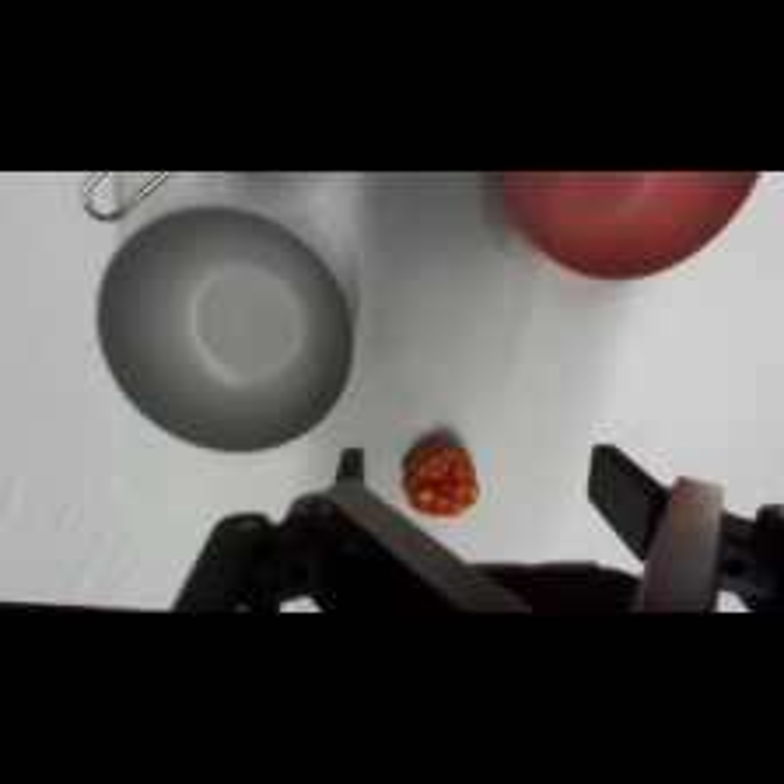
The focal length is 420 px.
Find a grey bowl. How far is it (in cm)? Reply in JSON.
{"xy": [225, 330], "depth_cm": 35.2}
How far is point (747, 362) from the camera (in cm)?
38.5
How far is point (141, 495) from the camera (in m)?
0.40
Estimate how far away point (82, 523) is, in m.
0.41
